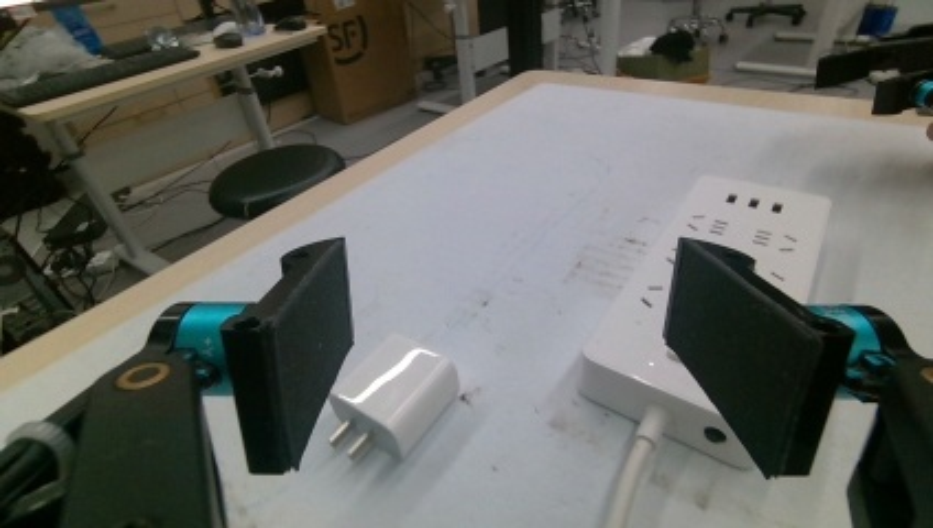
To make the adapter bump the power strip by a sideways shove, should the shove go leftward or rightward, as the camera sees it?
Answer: rightward
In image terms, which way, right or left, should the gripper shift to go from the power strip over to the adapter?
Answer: left
